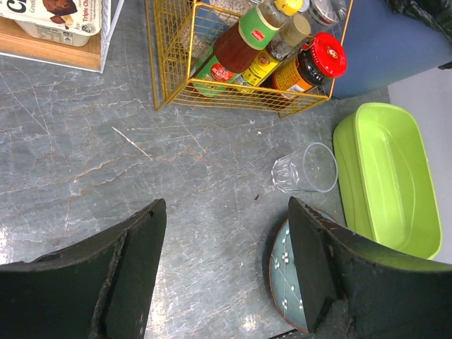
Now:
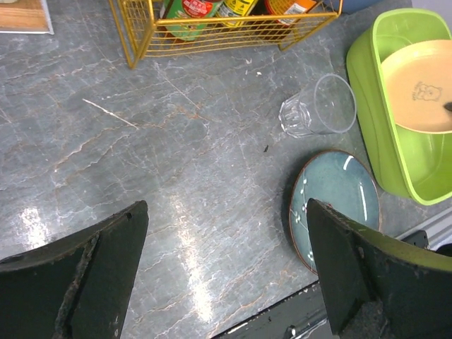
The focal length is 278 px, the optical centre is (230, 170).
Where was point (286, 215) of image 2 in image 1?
[267, 260]
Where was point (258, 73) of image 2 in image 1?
[259, 133]
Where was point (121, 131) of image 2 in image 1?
[137, 158]
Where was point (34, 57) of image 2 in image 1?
[82, 88]
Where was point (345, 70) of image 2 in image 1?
[332, 143]
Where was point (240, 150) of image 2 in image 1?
[234, 194]
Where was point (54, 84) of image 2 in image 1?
[92, 111]
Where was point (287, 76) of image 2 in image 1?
[282, 139]
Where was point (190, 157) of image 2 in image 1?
[190, 192]
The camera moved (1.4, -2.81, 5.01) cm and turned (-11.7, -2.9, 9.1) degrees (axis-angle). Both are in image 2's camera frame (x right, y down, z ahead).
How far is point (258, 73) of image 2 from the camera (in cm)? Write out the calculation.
Match in image 1: (259, 133)
Lens distortion: small
Corrected for the turn = (259, 133) rotated by (11.7, 2.9, -9.1) degrees = (264, 67)
Disparity in x = 264 - 258 = 6 px, too small to triangulate
Estimated depth ≈ 43.7 cm
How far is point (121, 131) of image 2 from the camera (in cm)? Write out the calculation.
Match in image 1: (137, 158)
Lens distortion: small
Corrected for the turn = (137, 158) rotated by (11.7, 2.9, -9.1) degrees = (145, 115)
Disparity in x = 145 - 121 = 24 px
Pixels from centre = 145 - 230 = -85 px
Depth = (focal length · move right - pixels from centre · move ahead) / disparity = (278 · 1.4 - (-85) · 5.01) / 24 = (389.2 - (-425.85)) / 24 = 815.05 / 24 = 34.0 cm
